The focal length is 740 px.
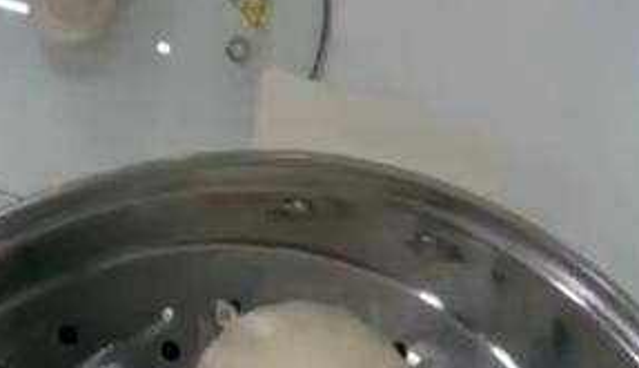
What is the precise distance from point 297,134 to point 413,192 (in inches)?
1.55

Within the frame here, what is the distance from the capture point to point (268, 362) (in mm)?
234

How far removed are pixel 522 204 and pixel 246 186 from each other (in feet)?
1.059

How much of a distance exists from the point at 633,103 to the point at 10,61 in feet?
1.341

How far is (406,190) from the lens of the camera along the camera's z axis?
0.200 m

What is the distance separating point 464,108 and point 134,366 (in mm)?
316

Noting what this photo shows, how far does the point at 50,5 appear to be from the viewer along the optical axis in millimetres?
382

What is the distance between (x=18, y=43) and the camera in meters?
0.408

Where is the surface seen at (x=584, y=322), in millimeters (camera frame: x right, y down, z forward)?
(75, 39, 209)

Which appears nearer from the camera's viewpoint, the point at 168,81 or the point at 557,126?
the point at 168,81

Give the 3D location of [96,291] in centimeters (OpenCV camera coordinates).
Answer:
(-7.3, 3.5, 23.5)

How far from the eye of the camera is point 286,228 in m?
0.240

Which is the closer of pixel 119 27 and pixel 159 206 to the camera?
pixel 159 206

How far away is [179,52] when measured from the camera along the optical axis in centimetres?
43.3

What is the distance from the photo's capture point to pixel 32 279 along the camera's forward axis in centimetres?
22.4

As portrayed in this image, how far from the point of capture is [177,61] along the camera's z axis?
1.412ft

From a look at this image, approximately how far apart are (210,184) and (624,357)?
125 millimetres

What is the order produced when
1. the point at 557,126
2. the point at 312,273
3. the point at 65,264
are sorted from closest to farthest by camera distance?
the point at 65,264 → the point at 312,273 → the point at 557,126

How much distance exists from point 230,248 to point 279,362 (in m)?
0.044

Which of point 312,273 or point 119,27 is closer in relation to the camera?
point 312,273

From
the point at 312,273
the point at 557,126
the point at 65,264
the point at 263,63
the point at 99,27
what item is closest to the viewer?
the point at 65,264

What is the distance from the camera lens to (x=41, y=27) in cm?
41.5

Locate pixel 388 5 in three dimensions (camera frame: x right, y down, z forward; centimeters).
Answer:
(4.3, -11.3, 49.2)
